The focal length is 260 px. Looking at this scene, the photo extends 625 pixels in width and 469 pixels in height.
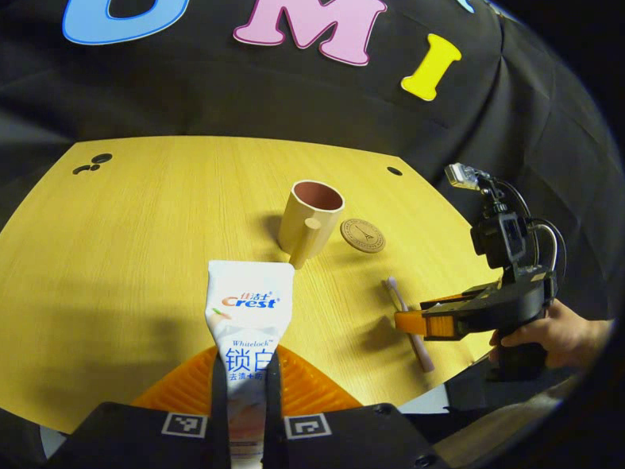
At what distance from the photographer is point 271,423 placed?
2.61 inches

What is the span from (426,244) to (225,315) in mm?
504

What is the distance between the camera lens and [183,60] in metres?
0.391

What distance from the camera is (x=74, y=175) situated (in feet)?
1.141

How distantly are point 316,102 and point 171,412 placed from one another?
2.406 ft

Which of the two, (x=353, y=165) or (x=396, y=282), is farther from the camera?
(x=353, y=165)

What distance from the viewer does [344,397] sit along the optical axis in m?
0.087

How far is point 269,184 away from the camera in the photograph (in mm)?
510

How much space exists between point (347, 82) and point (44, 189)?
79.0 centimetres

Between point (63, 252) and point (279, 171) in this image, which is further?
point (279, 171)

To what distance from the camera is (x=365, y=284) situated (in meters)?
0.385

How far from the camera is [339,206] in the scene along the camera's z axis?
36.5 centimetres

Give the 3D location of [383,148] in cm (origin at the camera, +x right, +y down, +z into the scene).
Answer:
(26.0, -33.0, 81.4)

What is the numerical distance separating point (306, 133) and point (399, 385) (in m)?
0.709

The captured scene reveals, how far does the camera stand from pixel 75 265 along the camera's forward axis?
229mm

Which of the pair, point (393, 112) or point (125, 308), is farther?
point (393, 112)

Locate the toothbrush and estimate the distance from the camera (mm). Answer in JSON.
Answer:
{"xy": [422, 353], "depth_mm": 315}

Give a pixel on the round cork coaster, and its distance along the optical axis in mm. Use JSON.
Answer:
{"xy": [362, 234], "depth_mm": 473}

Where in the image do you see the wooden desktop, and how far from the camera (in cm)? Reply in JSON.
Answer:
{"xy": [124, 265], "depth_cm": 26.5}

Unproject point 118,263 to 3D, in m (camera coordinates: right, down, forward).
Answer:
(-0.253, 0.044, 0.263)

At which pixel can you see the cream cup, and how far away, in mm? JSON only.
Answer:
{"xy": [310, 221], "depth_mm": 302}
